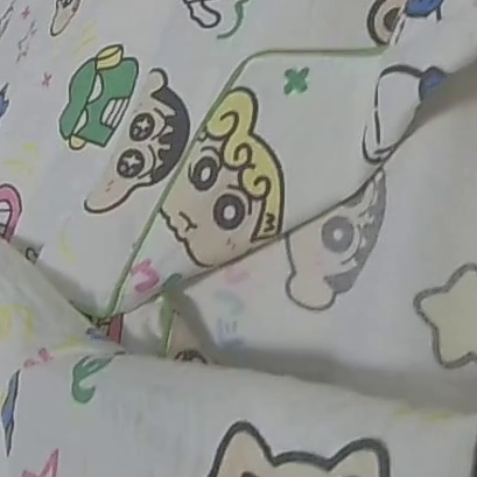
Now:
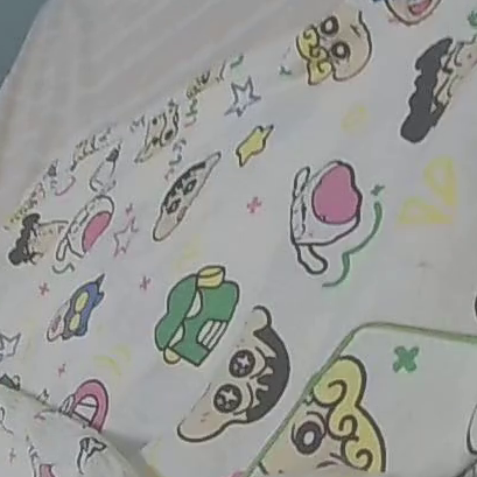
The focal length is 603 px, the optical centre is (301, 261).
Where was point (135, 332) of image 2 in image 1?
[41, 129]
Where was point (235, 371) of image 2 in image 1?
[135, 136]
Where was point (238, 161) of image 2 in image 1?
out of view
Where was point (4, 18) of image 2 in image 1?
out of view
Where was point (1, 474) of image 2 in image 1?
out of view
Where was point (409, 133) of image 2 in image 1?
out of view
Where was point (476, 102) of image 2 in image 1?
out of view
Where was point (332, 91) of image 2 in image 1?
out of view
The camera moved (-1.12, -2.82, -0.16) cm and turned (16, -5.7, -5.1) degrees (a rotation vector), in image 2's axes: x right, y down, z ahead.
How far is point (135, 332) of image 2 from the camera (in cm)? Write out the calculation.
Match in image 1: (41, 129)
Lens distortion: too large to triangulate
Depth ≈ 28.8 cm
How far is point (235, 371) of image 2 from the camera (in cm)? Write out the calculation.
Match in image 1: (135, 136)
Lens distortion: too large to triangulate
Depth ≈ 21.1 cm
